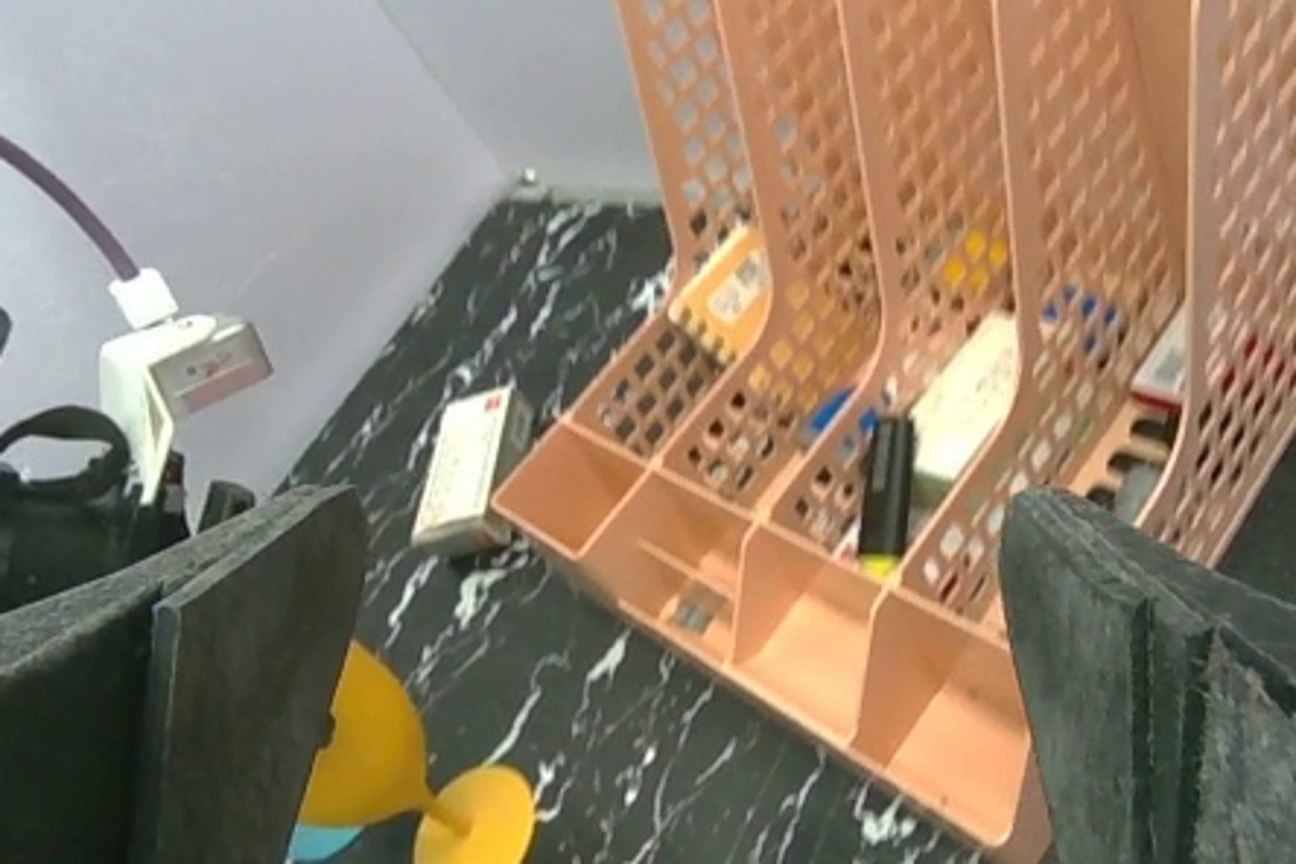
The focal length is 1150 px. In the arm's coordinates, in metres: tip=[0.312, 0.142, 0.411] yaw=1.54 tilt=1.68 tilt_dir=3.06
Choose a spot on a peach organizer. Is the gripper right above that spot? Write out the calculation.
Peach organizer: pixel (1014, 83)
Where the gripper would land: below the picture
Error right in the picture ≈ 0.066 m
Error up in the picture ≈ 0.311 m
Picture right, in the arm's axes = (cos(yaw), sin(yaw)) = (cos(1.54), sin(1.54)) = (0.031, 1.000)
Picture up, in the arm's axes = (-sin(yaw), cos(yaw)) = (-1.000, 0.031)
Move = error right × picture right + error up × picture up = 0.066 × (0.031, 1.000) + 0.311 × (-1.000, 0.031) = (-0.309, 0.076) m
Goal = tip + move = (0.312, 0.142) + (-0.309, 0.076) = (0.003, 0.218) m
Length of the move = √((-0.309)² + 0.076²) = 0.318 m
Lined up (within 0.02 m)? 0.318 ≥ 0.02, so no
